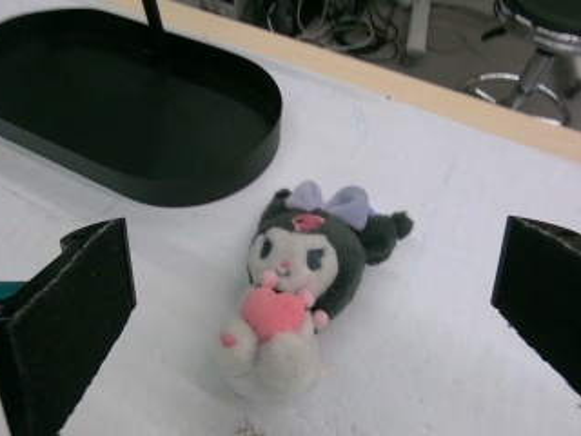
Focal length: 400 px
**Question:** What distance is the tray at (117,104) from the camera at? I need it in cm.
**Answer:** 33.5

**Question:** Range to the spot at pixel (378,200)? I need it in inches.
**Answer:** 11.4

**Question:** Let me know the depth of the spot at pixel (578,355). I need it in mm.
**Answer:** 75

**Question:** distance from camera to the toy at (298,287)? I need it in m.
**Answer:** 0.193

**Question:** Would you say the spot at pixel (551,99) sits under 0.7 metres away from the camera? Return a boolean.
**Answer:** false

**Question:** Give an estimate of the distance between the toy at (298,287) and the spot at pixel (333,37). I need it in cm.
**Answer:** 156.9

